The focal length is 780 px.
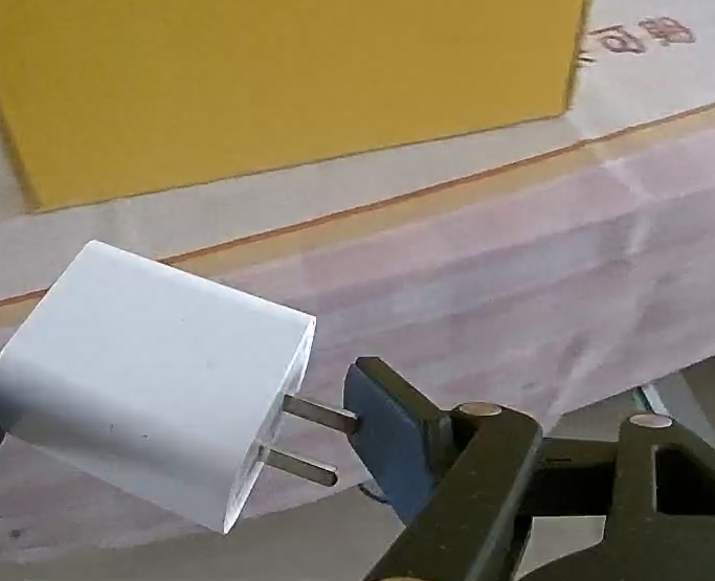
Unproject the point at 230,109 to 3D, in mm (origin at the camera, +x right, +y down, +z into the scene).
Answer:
(-47, -69, 289)

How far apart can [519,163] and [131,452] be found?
0.245 metres

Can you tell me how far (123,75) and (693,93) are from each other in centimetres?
27.5

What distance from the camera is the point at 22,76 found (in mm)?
250

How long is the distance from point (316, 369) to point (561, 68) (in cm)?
16.4

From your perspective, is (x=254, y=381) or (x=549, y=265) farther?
(x=549, y=265)

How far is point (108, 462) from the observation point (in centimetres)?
12.3

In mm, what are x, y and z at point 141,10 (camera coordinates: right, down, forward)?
(-71, -94, 245)

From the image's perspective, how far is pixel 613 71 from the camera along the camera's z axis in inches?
14.57

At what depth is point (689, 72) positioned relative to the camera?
37.3 centimetres

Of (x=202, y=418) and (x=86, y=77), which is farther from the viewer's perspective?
(x=86, y=77)

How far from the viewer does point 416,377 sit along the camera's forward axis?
337mm

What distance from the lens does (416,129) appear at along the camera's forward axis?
0.324 metres

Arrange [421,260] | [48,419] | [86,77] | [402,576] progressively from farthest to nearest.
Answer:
[421,260], [86,77], [48,419], [402,576]

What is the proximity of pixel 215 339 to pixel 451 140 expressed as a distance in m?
0.226

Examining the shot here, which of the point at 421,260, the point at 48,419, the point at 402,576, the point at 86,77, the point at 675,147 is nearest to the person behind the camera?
the point at 402,576

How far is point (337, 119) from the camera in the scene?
0.308 metres

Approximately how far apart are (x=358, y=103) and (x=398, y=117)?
2.1 cm

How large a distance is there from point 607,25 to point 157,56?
25.7 cm

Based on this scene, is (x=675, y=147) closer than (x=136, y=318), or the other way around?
(x=136, y=318)

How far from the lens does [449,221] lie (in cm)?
30.7

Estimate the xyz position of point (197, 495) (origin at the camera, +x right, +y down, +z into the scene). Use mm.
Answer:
(-25, 34, 123)

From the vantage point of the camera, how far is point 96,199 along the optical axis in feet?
1.002
